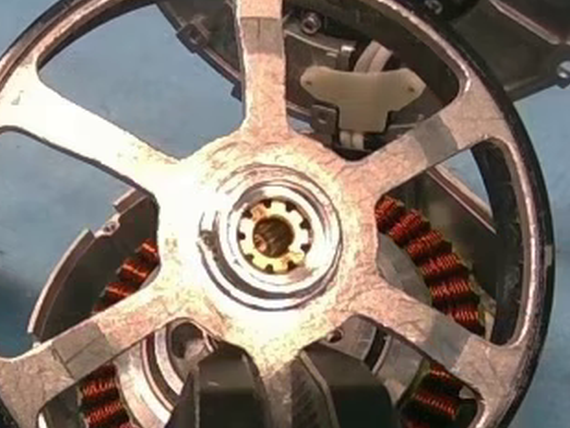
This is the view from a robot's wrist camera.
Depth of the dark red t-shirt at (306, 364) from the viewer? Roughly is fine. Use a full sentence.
I can't answer that: there isn't a dark red t-shirt in the photo.

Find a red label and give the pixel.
I can't find the red label in this picture.

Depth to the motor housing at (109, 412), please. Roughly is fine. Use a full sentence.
From the viewpoint of this photo, the motor housing at (109, 412) is 0.10 m away.

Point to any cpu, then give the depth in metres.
I can't tell, because I don't see any cpu.

